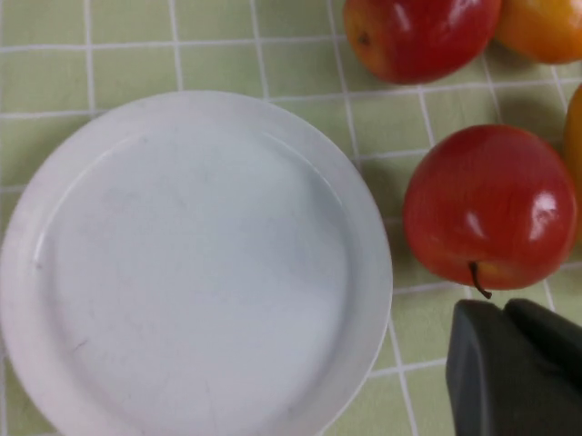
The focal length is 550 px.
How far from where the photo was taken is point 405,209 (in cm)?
27.8

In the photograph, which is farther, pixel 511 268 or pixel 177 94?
pixel 177 94

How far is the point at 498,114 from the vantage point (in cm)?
34.2

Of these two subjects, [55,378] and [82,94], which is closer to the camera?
[55,378]

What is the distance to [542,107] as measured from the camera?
34.9cm

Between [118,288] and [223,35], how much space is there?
161 mm

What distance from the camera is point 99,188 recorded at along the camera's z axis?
28.6cm

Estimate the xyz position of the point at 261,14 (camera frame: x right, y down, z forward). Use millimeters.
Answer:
(-16, -131, 337)

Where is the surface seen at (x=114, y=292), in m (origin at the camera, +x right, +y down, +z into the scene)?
(-0.086, 0.030, 0.273)

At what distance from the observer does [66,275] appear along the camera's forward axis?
0.891ft

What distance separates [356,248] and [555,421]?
0.229m

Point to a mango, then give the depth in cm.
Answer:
(545, 25), 31.3 cm

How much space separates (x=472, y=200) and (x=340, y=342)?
9.6 centimetres

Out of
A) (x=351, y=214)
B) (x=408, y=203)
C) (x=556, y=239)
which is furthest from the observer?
(x=351, y=214)

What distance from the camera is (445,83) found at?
34.3cm

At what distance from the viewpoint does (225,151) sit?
0.304 meters

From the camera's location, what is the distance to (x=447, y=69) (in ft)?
0.954

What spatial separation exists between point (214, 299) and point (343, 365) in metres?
0.073

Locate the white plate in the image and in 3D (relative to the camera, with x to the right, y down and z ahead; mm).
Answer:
(192, 263), at (-49, 17, 283)
